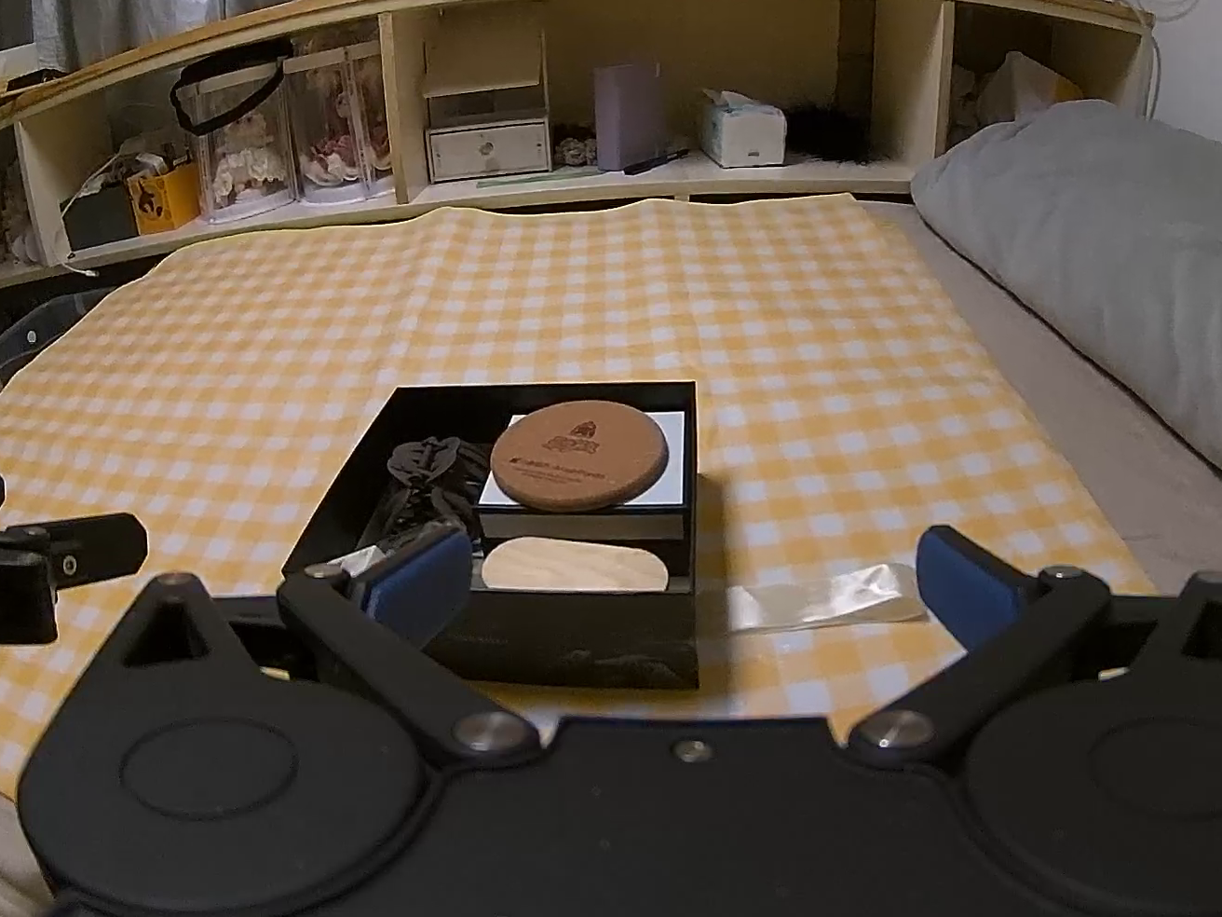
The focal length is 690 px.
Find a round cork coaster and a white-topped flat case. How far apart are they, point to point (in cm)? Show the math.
Round cork coaster: pixel (578, 455), depth ~ 36.7 cm
White-topped flat case: pixel (672, 450), depth ~ 38.3 cm
Gap across the image ~ 5.0 cm
Depth gap = 38.3 - 36.7 = 1.6 cm
Distance = sqrt(gap across the image**2 + depth gap**2) = sqrt(5.0**2 + 1.6**2) = 5.2 cm
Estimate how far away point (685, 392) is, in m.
0.417
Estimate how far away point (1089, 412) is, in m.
0.488
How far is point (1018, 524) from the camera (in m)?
0.386
